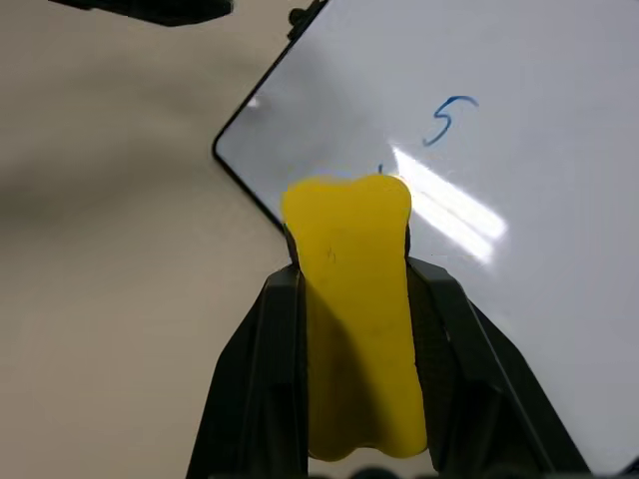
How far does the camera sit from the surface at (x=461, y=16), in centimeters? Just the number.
21.5
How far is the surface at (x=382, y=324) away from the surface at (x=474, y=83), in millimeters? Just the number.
169
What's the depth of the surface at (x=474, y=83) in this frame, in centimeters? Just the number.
20.2
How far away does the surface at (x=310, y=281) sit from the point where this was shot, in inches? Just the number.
3.5
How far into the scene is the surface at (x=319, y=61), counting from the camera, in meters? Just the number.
0.250
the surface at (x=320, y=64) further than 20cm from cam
Yes
